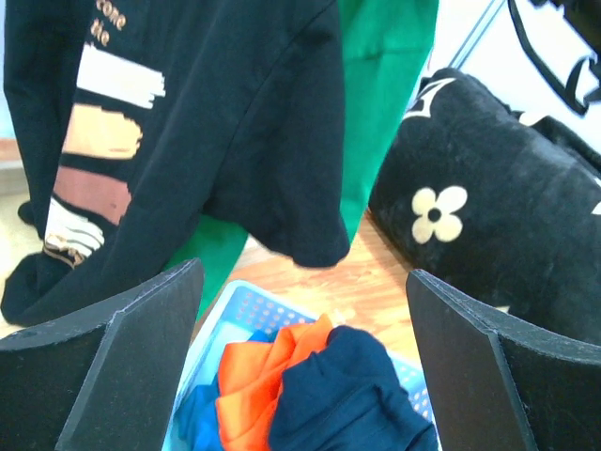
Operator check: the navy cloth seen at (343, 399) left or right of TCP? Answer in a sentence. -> With the gripper as reference, the navy cloth seen at (343, 399) sits to the right.
